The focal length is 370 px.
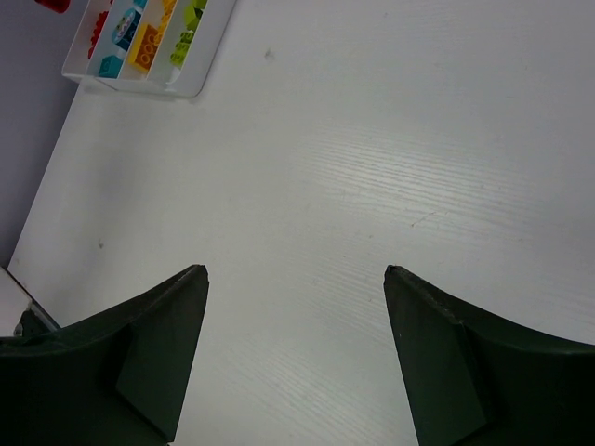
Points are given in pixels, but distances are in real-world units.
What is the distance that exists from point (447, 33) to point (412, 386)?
30.4 cm

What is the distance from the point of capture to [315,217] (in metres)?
0.339

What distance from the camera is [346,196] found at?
0.327 meters

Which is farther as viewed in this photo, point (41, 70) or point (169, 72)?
point (41, 70)

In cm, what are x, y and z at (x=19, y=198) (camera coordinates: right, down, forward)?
(-53.3, -4.5, 70.3)

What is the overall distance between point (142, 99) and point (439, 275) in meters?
0.499

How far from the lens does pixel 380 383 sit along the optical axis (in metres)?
0.273

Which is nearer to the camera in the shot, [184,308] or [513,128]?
[184,308]

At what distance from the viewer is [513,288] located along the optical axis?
24.2 cm

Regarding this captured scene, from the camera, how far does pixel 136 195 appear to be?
1.667 feet

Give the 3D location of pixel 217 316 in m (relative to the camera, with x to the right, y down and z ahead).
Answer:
(-0.079, 0.098, 0.376)

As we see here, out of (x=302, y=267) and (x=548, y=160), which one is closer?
(x=548, y=160)

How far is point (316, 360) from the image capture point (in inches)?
12.03

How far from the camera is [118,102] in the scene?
598 millimetres

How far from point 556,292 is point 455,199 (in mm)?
89

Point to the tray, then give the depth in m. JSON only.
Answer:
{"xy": [195, 88], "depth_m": 0.476}

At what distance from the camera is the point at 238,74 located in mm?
447

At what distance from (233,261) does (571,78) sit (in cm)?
31.9
